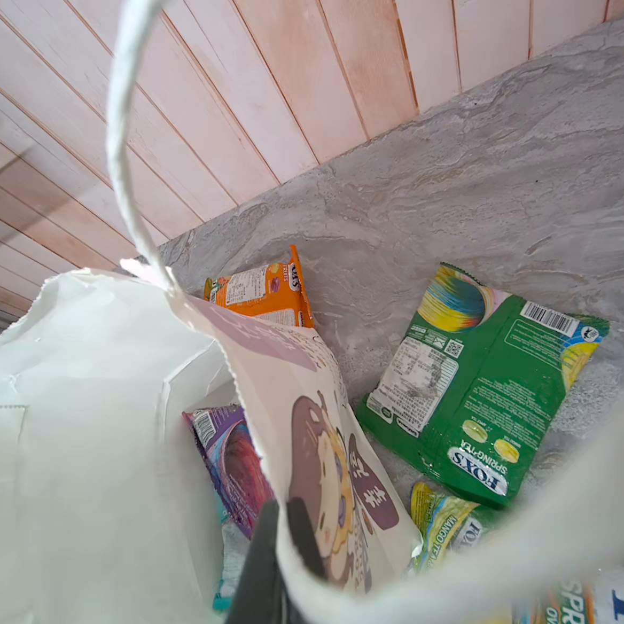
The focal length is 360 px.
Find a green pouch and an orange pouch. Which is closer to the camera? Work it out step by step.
Green pouch: at (461, 408), depth: about 29.4 cm
Orange pouch: at (265, 292), depth: about 43.1 cm
Compare the depths: 29.4 < 43.1
Answer: green pouch
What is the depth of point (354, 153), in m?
0.487
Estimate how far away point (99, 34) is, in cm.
38.4
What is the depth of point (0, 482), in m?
0.238
